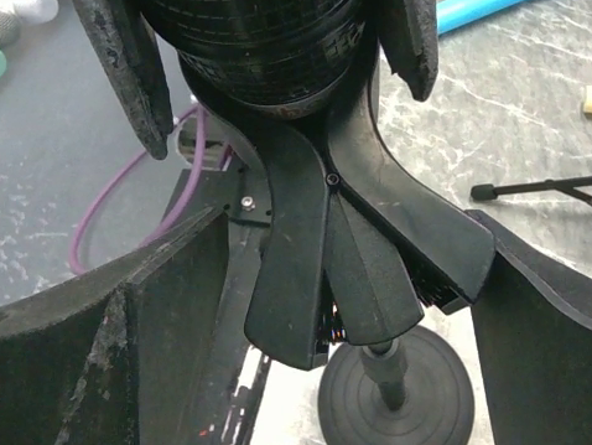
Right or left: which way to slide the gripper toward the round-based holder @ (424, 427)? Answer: right
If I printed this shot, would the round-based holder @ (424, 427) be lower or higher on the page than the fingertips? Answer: Lower
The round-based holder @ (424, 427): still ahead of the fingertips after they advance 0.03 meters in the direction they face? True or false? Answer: False
